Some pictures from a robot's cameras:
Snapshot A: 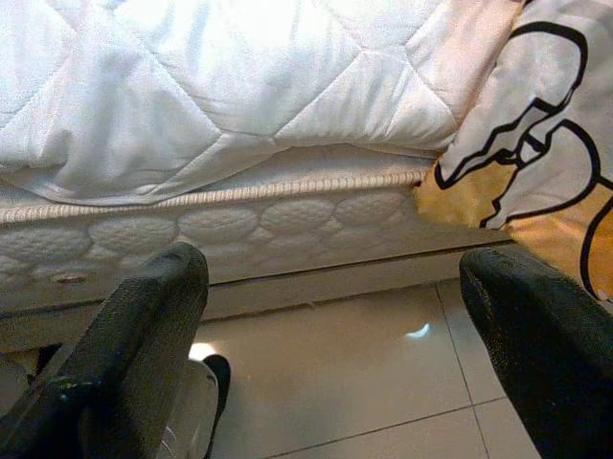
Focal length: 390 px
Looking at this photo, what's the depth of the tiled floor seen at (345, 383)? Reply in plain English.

Approximately 72.6 centimeters.

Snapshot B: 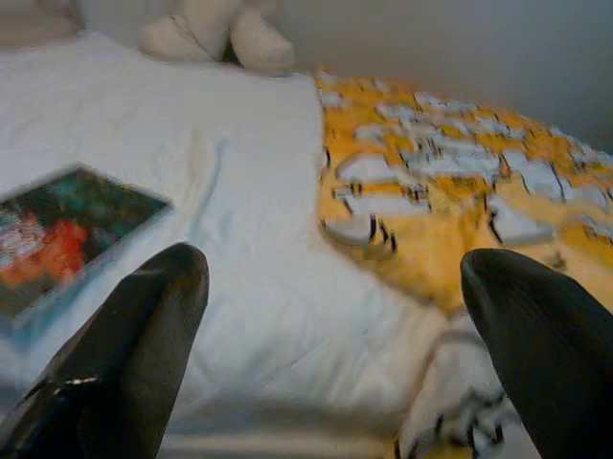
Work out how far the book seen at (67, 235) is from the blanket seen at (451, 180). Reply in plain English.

About 55.6 centimeters.

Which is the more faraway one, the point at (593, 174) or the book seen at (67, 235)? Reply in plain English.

That's the point at (593, 174).

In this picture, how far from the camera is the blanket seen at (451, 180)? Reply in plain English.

64.9 centimeters, roughly.

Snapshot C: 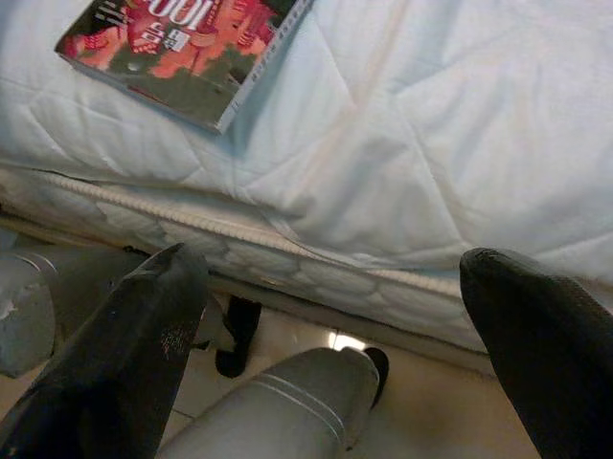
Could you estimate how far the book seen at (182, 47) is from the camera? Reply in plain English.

23.4 centimeters from the camera.

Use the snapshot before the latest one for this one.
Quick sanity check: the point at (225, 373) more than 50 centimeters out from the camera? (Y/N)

N

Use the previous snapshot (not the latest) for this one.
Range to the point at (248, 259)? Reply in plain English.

I'd say 40.4 centimeters.

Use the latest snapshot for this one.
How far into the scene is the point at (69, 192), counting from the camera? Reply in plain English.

Approximately 34.1 centimeters.

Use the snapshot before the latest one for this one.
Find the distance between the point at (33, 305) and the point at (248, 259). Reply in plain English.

I get 18.8 centimeters.

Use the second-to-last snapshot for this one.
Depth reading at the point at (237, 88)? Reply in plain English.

I'd say 97.1 centimeters.

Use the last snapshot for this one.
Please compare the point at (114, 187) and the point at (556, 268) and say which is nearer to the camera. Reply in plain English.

It looks like the point at (556, 268) is nearer.

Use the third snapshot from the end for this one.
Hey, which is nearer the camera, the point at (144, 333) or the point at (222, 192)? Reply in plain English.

The point at (144, 333), by the look of it.

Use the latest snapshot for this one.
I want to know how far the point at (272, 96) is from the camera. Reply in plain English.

I'd estimate 22.6 centimeters.

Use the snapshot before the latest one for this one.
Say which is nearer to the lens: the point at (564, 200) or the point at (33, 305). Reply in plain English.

Should be the point at (33, 305).

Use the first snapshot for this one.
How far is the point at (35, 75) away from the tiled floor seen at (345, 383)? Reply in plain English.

~67.3 centimeters

